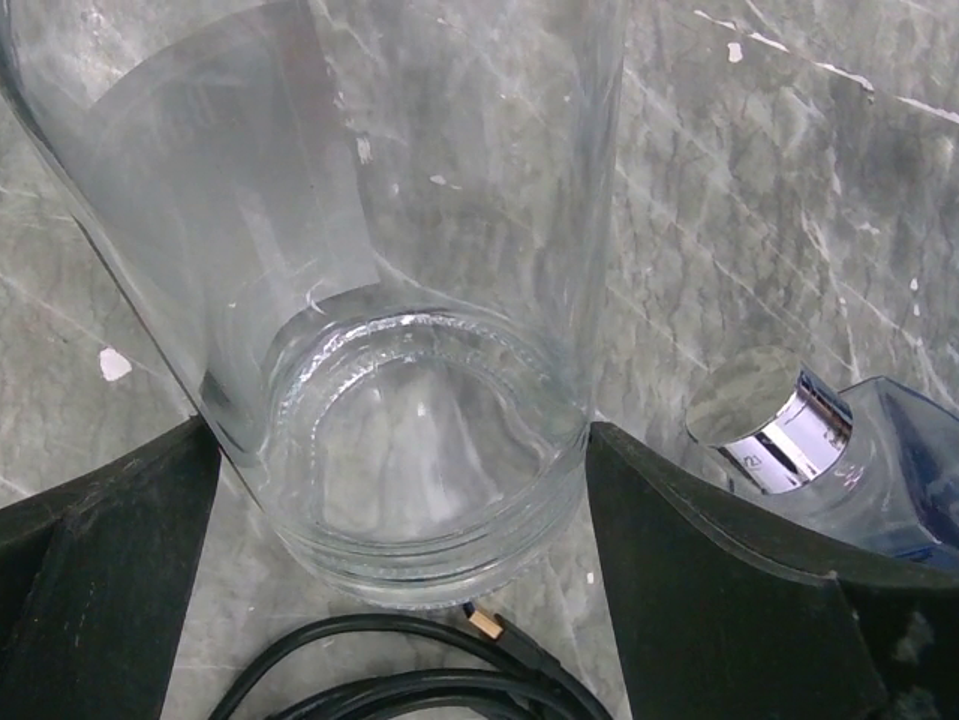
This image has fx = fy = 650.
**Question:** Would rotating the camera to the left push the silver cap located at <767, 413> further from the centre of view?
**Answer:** Yes

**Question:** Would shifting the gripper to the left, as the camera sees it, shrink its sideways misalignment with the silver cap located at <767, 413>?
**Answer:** No

